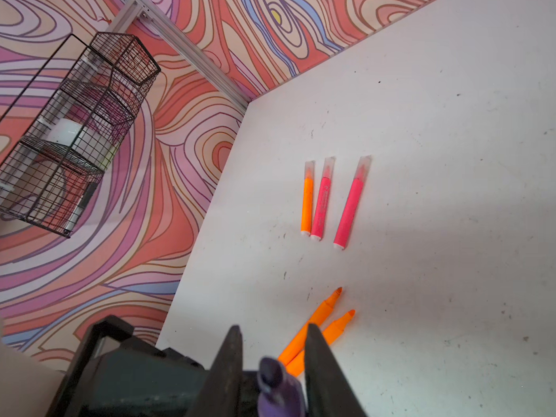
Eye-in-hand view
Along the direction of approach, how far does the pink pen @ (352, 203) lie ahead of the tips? Approx. 10.5 inches.
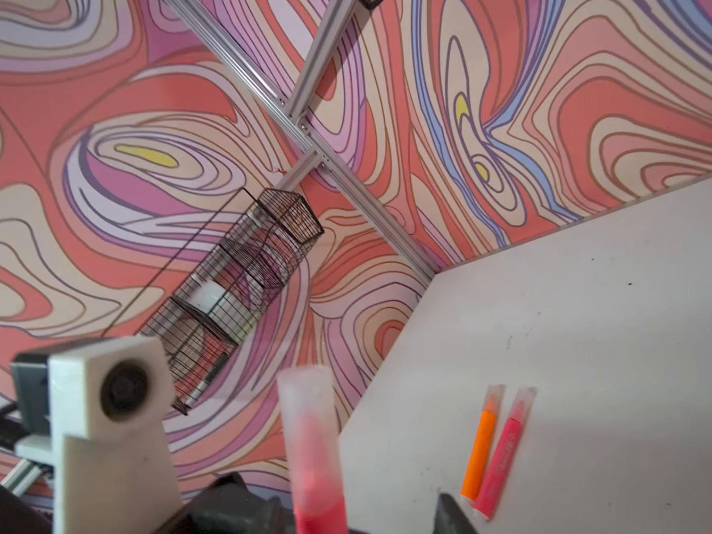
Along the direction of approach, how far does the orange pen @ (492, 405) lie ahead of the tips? Approx. 10.4 inches.
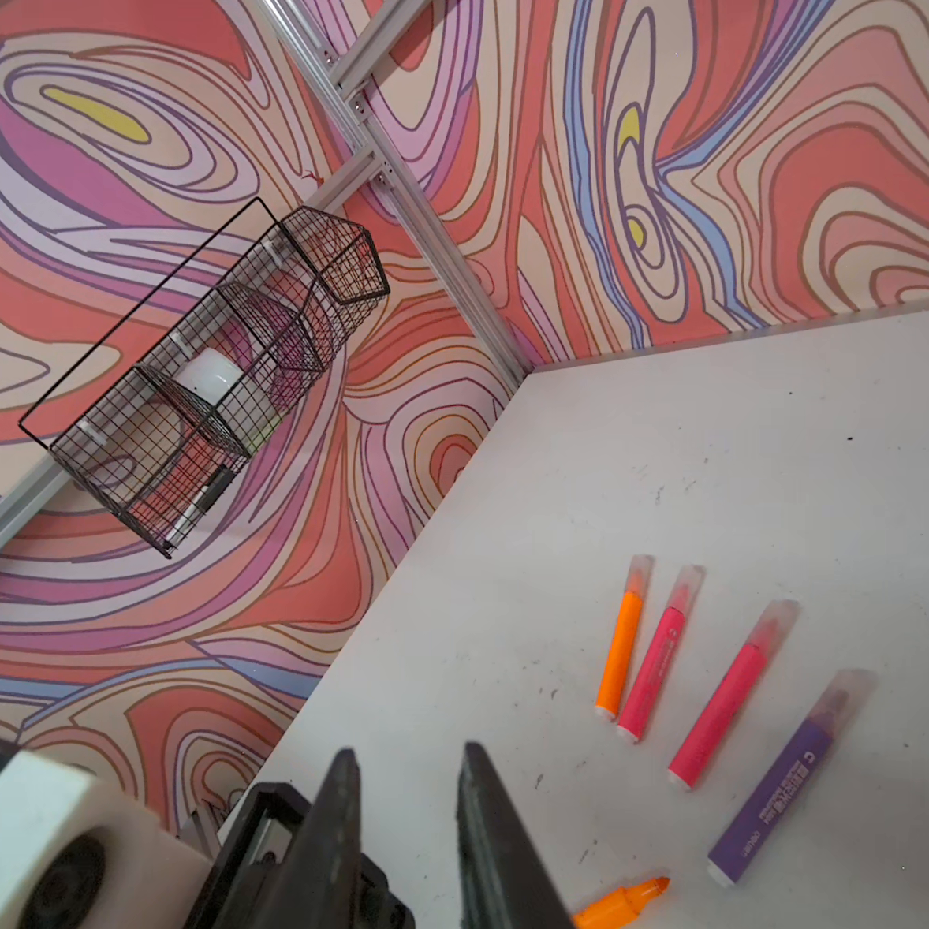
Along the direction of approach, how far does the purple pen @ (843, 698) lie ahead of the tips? Approx. 6.4 inches.
